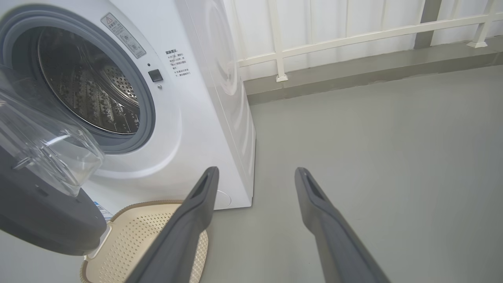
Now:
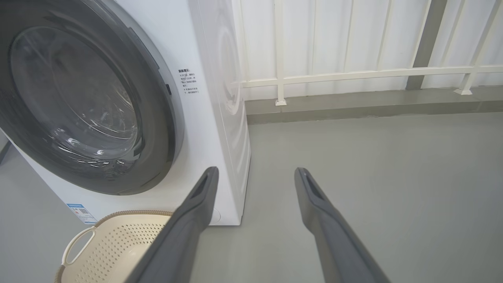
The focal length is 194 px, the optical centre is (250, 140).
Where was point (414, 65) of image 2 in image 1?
[422, 20]
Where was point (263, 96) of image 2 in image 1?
[263, 74]
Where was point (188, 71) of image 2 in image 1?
[175, 52]
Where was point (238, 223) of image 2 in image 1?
[249, 204]
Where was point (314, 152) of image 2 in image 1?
[321, 126]
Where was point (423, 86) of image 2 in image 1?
[432, 43]
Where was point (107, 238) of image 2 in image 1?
[125, 231]
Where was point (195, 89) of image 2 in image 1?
[186, 71]
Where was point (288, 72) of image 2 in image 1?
[287, 44]
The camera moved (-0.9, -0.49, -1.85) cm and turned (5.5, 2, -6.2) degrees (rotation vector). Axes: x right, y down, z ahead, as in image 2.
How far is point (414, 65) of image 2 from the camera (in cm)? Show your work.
Match in image 1: (422, 20)
Lens distortion: too large to triangulate
Depth by eye ≈ 107.7 cm
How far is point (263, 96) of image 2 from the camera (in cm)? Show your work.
Match in image 1: (263, 74)
Lens distortion: small
Without the rotation = (263, 74) rotated by (-5.5, -2, 6.2) degrees = (262, 96)
Parallax in x = 262 − 263 = -1 px, too small to triangulate
Depth by eye ≈ 127.1 cm
